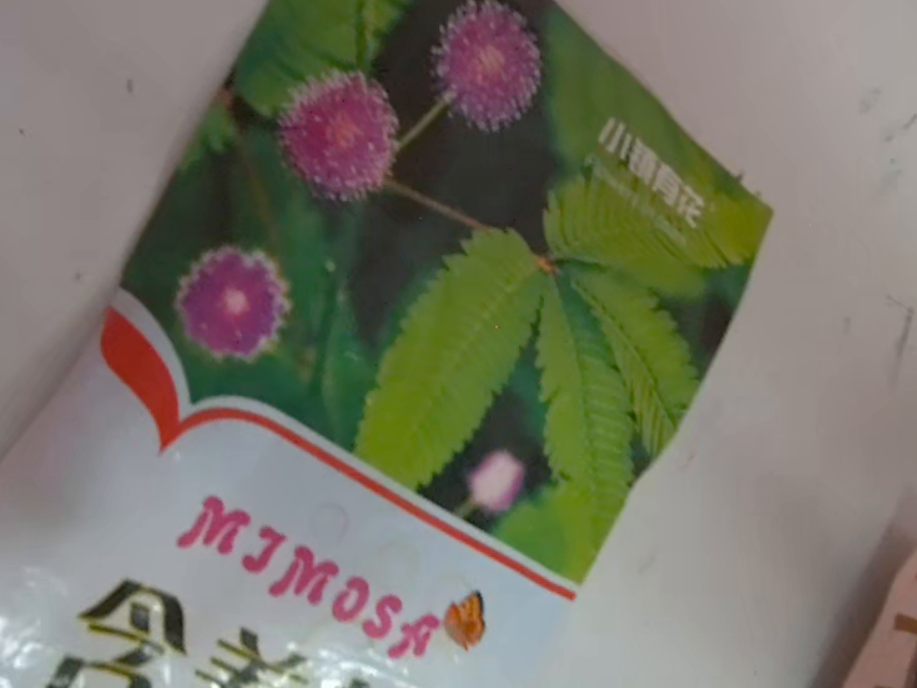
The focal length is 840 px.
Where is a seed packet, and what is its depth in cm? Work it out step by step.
Position in the image: (263, 563)
Edges: (117, 291), (587, 574)
Apparent size = √((587 - 117)² + (574 - 291)²) = 549 px
True size ≈ 10.0 cm
Depth = focal length · true size / apparent size = 840 · 10.0 / 549 = 15.3 cm
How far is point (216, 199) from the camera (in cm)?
13.1
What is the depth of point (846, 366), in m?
0.186
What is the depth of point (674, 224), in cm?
16.4
